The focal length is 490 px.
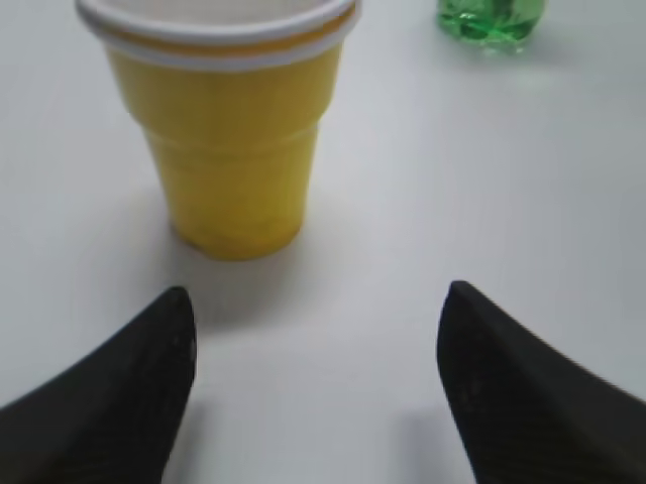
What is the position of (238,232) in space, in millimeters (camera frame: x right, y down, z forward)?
(-27, 3, 156)

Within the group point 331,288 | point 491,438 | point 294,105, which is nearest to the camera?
point 491,438

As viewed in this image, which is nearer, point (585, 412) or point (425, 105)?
point (585, 412)

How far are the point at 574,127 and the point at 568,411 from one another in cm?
19.1

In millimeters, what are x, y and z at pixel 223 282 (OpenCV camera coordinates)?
(-34, 20, 165)

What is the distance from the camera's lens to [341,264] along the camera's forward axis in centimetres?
17.1

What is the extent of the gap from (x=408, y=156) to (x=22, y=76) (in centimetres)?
19.5

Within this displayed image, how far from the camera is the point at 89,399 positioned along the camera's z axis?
0.073 metres

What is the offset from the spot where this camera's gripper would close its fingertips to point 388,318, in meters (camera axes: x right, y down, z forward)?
(0.021, 0.004, 0.036)

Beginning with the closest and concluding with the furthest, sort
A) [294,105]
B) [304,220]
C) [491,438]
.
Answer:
[491,438] < [294,105] < [304,220]

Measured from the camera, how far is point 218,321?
0.155 meters

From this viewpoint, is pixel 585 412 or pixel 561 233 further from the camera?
pixel 561 233

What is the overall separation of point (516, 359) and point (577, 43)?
0.852 feet

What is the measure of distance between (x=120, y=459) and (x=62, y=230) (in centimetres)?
12.6

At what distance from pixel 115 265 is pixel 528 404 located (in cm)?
13.7

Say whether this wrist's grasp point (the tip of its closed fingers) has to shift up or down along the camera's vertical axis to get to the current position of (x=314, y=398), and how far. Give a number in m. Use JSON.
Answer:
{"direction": "down", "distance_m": 0.024}

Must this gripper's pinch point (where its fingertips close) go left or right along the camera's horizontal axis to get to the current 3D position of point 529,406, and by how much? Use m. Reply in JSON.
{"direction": "right", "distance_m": 0.034}

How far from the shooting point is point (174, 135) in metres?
0.121

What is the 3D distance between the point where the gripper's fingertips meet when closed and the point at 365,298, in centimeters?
4.3

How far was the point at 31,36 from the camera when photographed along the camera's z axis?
0.912 ft

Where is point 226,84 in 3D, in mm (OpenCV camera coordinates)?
(-21, -30, 107)

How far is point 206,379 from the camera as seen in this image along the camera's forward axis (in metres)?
0.142

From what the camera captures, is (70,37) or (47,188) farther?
(70,37)

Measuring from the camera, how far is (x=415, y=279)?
0.167 meters

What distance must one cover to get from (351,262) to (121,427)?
0.105 meters

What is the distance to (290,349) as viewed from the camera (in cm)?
14.9

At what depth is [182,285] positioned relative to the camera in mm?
163
